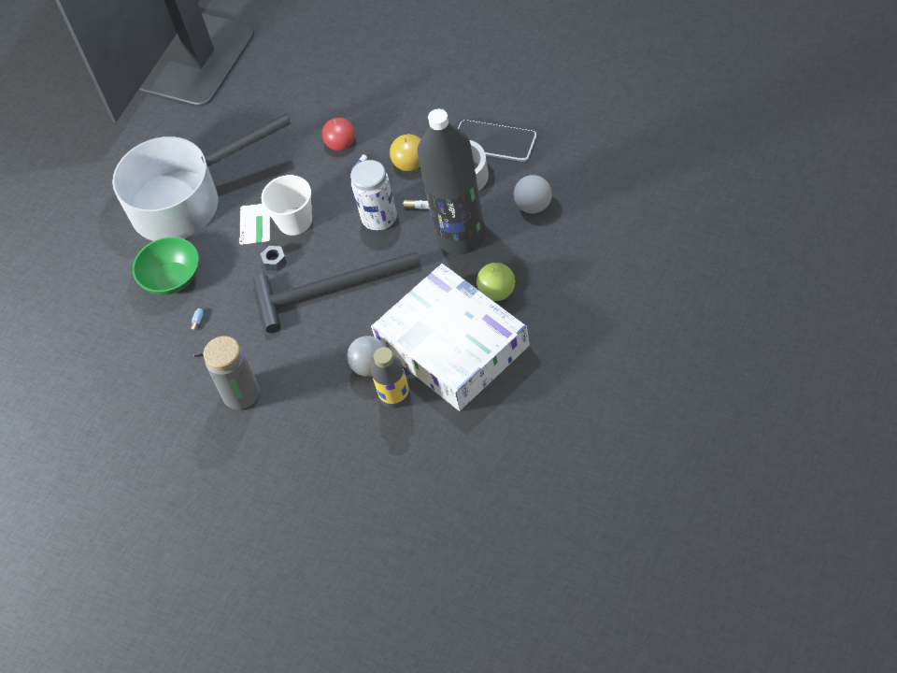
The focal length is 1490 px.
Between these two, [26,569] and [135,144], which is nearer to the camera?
[26,569]

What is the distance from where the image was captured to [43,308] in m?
2.64

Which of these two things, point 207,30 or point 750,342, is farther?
point 207,30

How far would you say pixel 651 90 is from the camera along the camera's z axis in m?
2.74

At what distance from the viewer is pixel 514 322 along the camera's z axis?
7.975 feet

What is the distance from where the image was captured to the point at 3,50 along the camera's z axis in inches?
118.73

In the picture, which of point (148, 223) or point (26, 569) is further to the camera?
point (148, 223)

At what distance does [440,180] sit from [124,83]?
68.1cm

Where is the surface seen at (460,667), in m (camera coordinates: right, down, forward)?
(0.017, 0.484, 2.183)

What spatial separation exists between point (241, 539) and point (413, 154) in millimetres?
765

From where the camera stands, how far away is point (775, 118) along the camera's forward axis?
2.67 metres

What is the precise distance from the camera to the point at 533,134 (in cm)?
271.0

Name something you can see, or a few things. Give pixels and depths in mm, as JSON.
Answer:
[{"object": "ball", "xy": [363, 354], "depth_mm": 2428}, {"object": "bottle", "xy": [390, 379], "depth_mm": 2367}]

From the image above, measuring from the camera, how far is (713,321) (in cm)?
245.4

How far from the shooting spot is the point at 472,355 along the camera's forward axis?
2.40m

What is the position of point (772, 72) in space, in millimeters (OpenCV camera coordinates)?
(592, -483, 2730)

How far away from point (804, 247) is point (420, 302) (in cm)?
65.3

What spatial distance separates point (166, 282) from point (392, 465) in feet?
1.86
